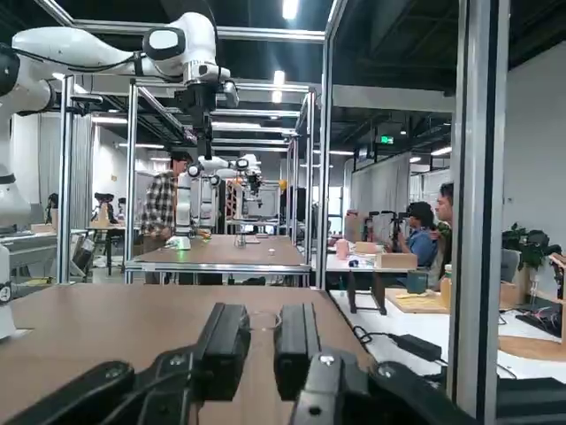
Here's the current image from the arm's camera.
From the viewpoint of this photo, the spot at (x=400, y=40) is 4.19 metres away.
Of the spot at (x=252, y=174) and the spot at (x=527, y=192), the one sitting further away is the spot at (x=527, y=192).
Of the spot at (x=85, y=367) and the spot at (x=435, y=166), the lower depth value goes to the spot at (x=85, y=367).
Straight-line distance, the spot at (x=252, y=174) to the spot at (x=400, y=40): 2.76 metres.
